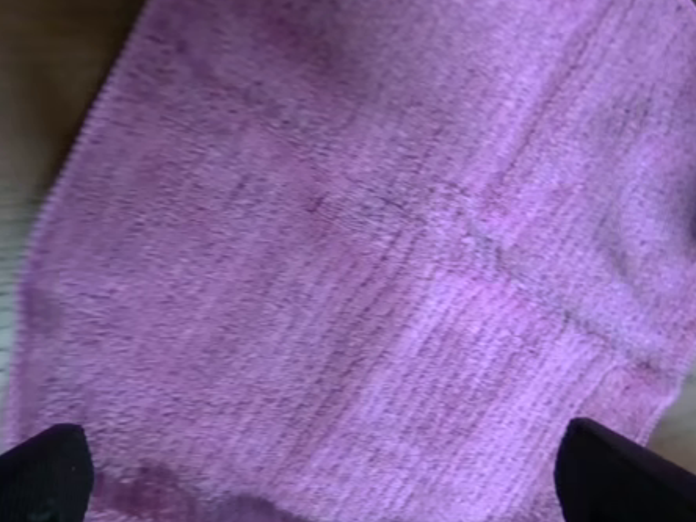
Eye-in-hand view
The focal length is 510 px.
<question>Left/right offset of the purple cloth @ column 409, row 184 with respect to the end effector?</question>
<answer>3.7 cm to the right.</answer>
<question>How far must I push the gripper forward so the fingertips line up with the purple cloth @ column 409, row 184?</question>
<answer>11.7 cm from the fingertips.</answer>
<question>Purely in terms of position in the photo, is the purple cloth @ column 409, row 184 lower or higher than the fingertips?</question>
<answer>In the photo, the purple cloth @ column 409, row 184 appears higher than the fingertips.</answer>
